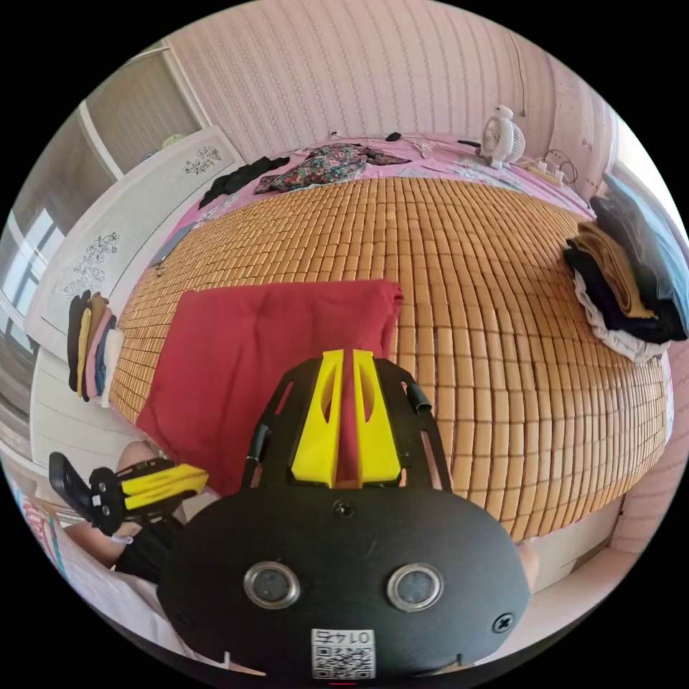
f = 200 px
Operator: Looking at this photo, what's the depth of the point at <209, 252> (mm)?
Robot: 501
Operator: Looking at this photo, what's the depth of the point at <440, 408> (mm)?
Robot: 207
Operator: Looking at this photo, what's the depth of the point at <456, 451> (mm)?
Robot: 184
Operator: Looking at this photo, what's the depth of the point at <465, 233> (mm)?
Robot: 316
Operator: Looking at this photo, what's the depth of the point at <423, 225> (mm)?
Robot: 342
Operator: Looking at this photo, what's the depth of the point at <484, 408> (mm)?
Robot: 195
